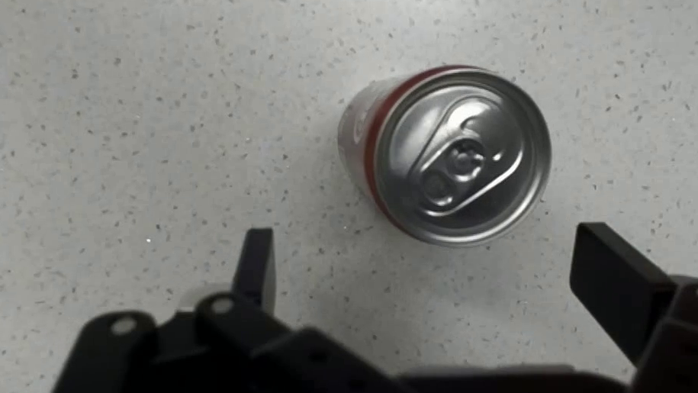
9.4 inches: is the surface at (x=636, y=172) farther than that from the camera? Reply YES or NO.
YES

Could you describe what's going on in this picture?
A metal drink can with a pull tab stands on a pale, speckled surface, seen mostly from above. Black gripper parts reach in from the bottom of the view, with one finger on the left and one on the right. Nothing is held between them.

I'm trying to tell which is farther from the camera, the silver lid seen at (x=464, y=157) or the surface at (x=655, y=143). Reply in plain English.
Between the silver lid seen at (x=464, y=157) and the surface at (x=655, y=143), the object deeper in the scene is the surface at (x=655, y=143).

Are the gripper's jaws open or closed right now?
The gripper is open, with a wide gap between its jaws.

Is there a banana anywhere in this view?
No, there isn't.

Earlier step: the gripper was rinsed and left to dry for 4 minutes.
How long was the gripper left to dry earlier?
4 minutes

